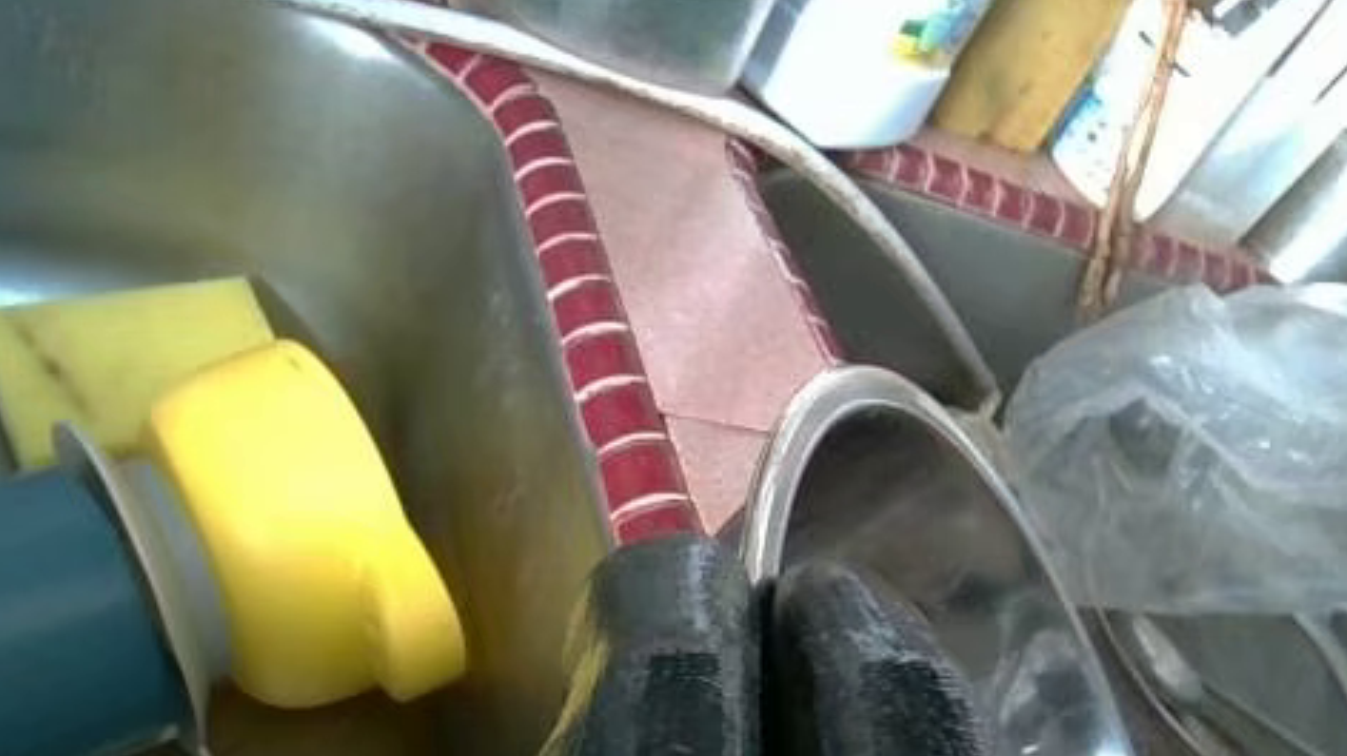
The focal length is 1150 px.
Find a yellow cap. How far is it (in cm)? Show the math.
Position in the image: (341, 609)
Edges: (232, 357), (363, 689)
Span in pixels = √((363 − 232)² + (689 − 357)²) = 357 px
Actual span ≈ 9.7 cm
Depth = focal length × actual span ÷ span in pixels = 1150 × 9.7 ÷ 357 = 31.2 cm
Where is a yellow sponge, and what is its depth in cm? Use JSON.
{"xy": [87, 360], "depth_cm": 37.5}
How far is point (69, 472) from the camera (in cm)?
29.4
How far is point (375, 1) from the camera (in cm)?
35.3
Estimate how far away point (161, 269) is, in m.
0.413
